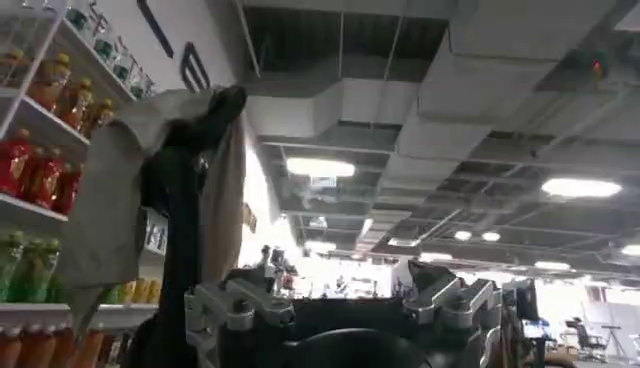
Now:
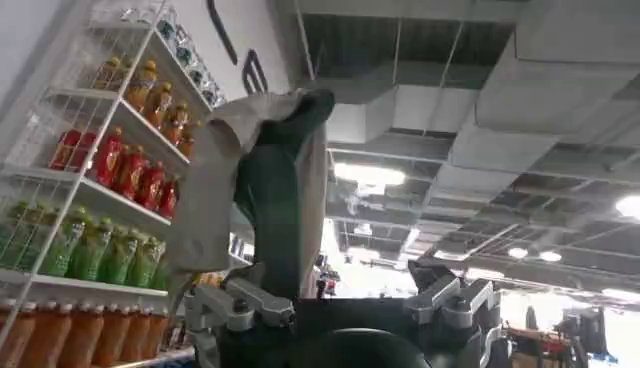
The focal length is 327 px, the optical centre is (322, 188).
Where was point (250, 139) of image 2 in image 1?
[154, 141]
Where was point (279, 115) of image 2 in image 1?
[190, 115]
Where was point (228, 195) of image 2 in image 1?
[131, 201]
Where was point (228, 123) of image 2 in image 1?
[128, 125]
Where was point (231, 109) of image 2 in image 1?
[133, 110]
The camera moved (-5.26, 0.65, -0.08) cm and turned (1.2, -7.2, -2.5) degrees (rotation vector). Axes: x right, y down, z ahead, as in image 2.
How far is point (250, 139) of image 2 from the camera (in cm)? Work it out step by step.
In image 1: (154, 141)
Lens distortion: small
Without the rotation = (154, 141) rotated by (-1.2, 7.2, 2.5) degrees = (205, 144)
Shift in x = 205 − 250 = -45 px
Pixels from centre = 205 − 322 = -117 px
Depth = (focal length × move right − pixels from centre × move ahead) / shift = (327 × (-5.26) − (-117) × (-0.08)) / (-45) = (-1720.02 − 9.36) / (-45) = -1729.38 / (-45) = 38.4 cm
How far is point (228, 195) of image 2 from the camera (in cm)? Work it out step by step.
In image 1: (131, 201)
Lens distortion: small
Without the rotation = (131, 201) rotated by (-1.2, 7.2, 2.5) degrees = (182, 200)
Shift in x = 182 − 228 = -46 px
Pixels from centre = 182 − 322 = -140 px
Depth = (focal length × move right − pixels from centre × move ahead) / shift = (327 × (-5.26) − (-140) × (-0.08)) / (-46) = (-1720.02 − 11.2) / (-46) = -1731.22 / (-46) = 37.6 cm
